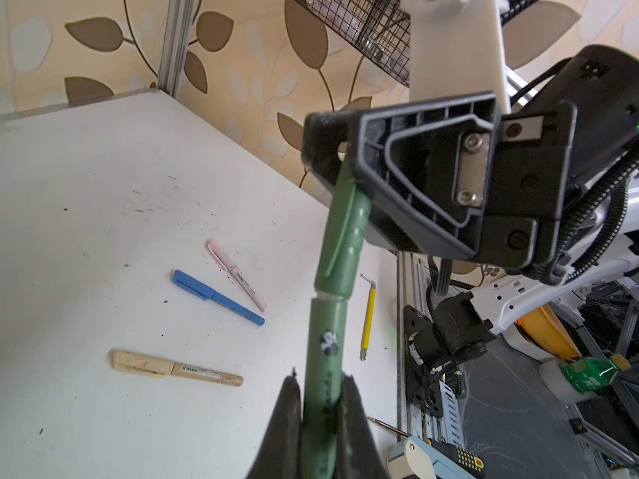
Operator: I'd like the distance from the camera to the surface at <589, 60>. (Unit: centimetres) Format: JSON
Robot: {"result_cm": 14.4}
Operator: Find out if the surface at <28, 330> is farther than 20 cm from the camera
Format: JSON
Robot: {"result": true}
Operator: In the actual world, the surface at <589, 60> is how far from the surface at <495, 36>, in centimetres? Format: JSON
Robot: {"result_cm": 6.8}
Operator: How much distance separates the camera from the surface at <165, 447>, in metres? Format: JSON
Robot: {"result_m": 0.255}
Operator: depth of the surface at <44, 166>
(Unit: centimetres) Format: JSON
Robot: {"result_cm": 36.5}
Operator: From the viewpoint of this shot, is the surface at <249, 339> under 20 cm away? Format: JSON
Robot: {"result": false}
